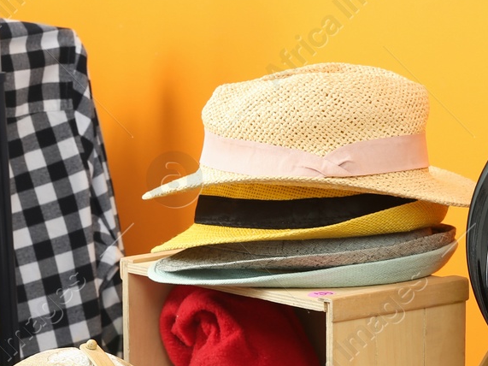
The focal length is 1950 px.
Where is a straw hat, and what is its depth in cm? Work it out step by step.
Pixel: (320, 140)
Opposite edges: (143, 197), (471, 181)
Apparent size = sqrt((471 - 143)^2 + (197 - 181)^2) = 328 px
Actual size ≈ 29.3 cm
Depth = focal length * actual size / apparent size = 1950 * 29.3 / 328 = 174.2 cm
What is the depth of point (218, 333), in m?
1.853
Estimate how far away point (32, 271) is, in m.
2.292
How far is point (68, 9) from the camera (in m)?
2.518
